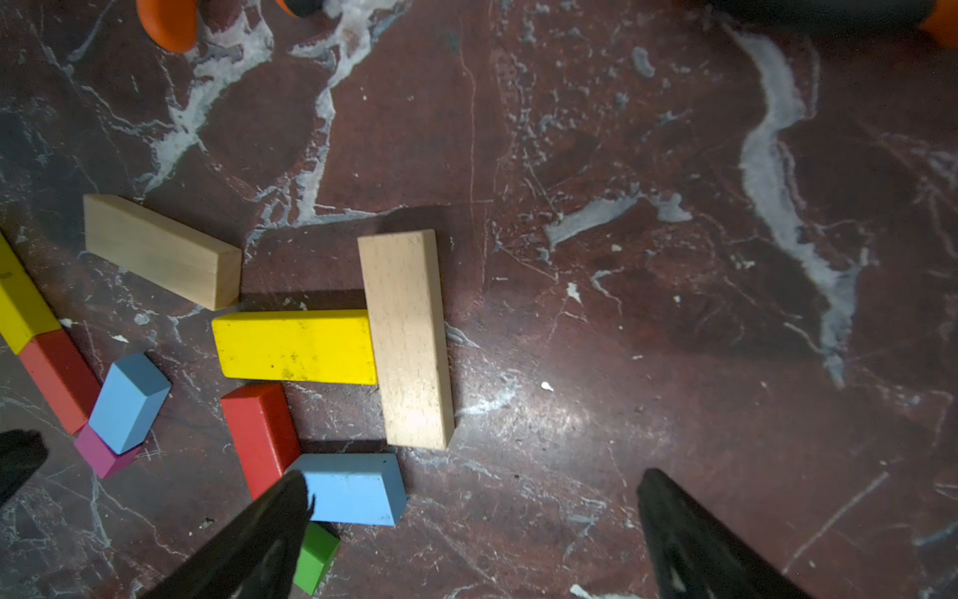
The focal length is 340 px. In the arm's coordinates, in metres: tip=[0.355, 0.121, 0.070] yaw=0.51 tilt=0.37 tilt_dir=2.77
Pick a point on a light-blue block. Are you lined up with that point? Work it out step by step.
Light-blue block: pixel (134, 390)
Going straight down, the gripper lands at: (505, 390)
Gap right in the image ~ -0.219 m
Gap up in the image ~ -0.022 m
Image right, in the arm's axes = (cos(yaw), sin(yaw)) = (cos(0.51), sin(0.51)) = (0.873, 0.488)
Image up, in the arm's axes = (-sin(yaw), cos(yaw)) = (-0.488, 0.873)
Move = gap right * image right + gap up * image up = -0.219 * (0.873, 0.488) + (-0.022) * (-0.488, 0.873) = (-0.180, -0.126) m
New position = tip + move = (0.355, 0.121) + (-0.180, -0.126) = (0.175, -0.005) m
Distance to move = sqrt((-0.180)**2 + (-0.126)**2) = 0.220 m
Lined up (within 0.02 m)? 0.220 >= 0.02, so no
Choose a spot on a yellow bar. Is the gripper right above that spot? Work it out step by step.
Yellow bar: pixel (314, 346)
Going straight down, the gripper lands at: (505, 390)
Gap right in the image ~ -0.087 m
Gap up in the image ~ 0.017 m
Image right, in the arm's axes = (cos(yaw), sin(yaw)) = (cos(0.51), sin(0.51)) = (0.873, 0.488)
Image up, in the arm's axes = (-sin(yaw), cos(yaw)) = (-0.488, 0.873)
Move = gap right * image right + gap up * image up = -0.087 * (0.873, 0.488) + 0.017 * (-0.488, 0.873) = (-0.084, -0.028) m
New position = tip + move = (0.355, 0.121) + (-0.084, -0.028) = (0.271, 0.093) m
Distance to move = sqrt((-0.084)**2 + (-0.028)**2) = 0.089 m
Lined up (within 0.02 m)? 0.089 >= 0.02, so no
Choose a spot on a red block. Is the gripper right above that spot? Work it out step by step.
Red block: pixel (254, 406)
Going straight down, the gripper lands at: (505, 390)
Gap right in the image ~ -0.128 m
Gap up in the image ~ -0.019 m
Image right, in the arm's axes = (cos(yaw), sin(yaw)) = (cos(0.51), sin(0.51)) = (0.873, 0.488)
Image up, in the arm's axes = (-sin(yaw), cos(yaw)) = (-0.488, 0.873)
Move = gap right * image right + gap up * image up = -0.128 * (0.873, 0.488) + (-0.019) * (-0.488, 0.873) = (-0.102, -0.079) m
New position = tip + move = (0.355, 0.121) + (-0.102, -0.079) = (0.253, 0.042) m
Distance to move = sqrt((-0.102)**2 + (-0.079)**2) = 0.129 m
Lined up (within 0.02 m)? 0.129 >= 0.02, so no
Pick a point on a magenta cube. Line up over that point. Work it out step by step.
Magenta cube: pixel (98, 454)
Going straight down, the gripper lands at: (505, 390)
Gap right in the image ~ -0.269 m
Gap up in the image ~ -0.072 m
Image right, in the arm's axes = (cos(yaw), sin(yaw)) = (cos(0.51), sin(0.51)) = (0.873, 0.488)
Image up, in the arm's axes = (-sin(yaw), cos(yaw)) = (-0.488, 0.873)
Move = gap right * image right + gap up * image up = -0.269 * (0.873, 0.488) + (-0.072) * (-0.488, 0.873) = (-0.200, -0.194) m
New position = tip + move = (0.355, 0.121) + (-0.200, -0.194) = (0.155, -0.073) m
Distance to move = sqrt((-0.200)**2 + (-0.194)**2) = 0.279 m
Lined up before moving (within 0.02 m)? 0.279 >= 0.02, so no
